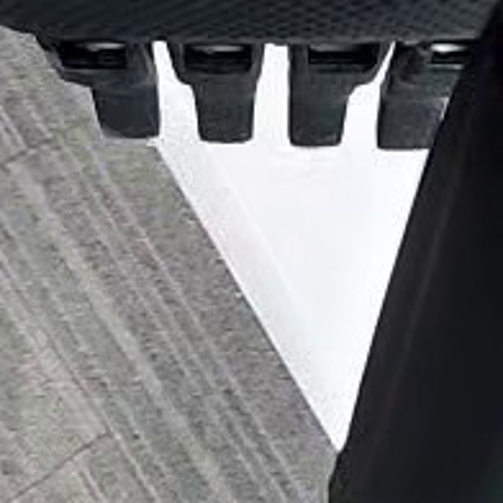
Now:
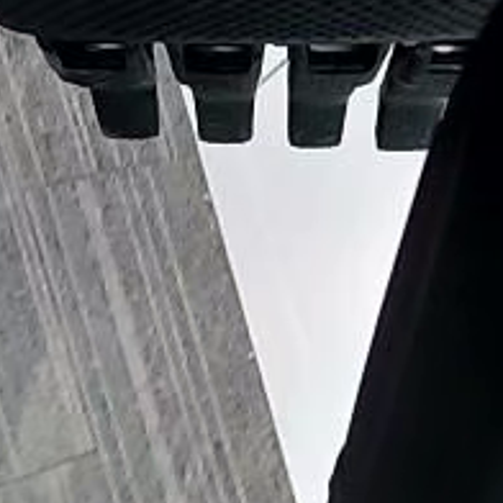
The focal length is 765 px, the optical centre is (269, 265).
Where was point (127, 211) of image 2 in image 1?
[72, 185]
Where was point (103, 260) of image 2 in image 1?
[59, 239]
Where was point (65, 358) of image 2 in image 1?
[49, 349]
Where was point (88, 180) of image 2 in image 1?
[20, 161]
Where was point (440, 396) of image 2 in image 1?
on the gripper
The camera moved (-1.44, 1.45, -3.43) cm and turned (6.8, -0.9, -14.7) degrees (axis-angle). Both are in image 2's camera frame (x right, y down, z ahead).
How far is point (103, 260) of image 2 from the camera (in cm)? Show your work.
In image 1: (59, 239)
Lens distortion: small
Corrected for the turn = (59, 239) rotated by (-6.8, 0.9, 14.7) degrees = (74, 278)
Disparity in x = 74 - 103 = -29 px
Pixels from centre = 74 - 269 = -195 px
Depth = (focal length * move right - pixels from centre * move ahead) / disparity = (765 * (-1.44) - (-195) * (-3.43)) / (-29) = (-1101.6 - 668.85) / (-29) = -1770.45 / (-29) = 61.1 cm
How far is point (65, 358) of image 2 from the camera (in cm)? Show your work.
In image 1: (49, 349)
Lens distortion: small
Corrected for the turn = (49, 349) rotated by (-6.8, 0.9, 14.7) degrees = (33, 383)
Disparity in x = 33 - 65 = -32 px
Pixels from centre = 33 - 269 = -236 px
Depth = (focal length * move right - pixels from centre * move ahead) / disparity = (765 * (-1.44) - (-236) * (-3.43)) / (-32) = (-1101.6 - 809.48) / (-32) = -1911.08 / (-32) = 59.7 cm
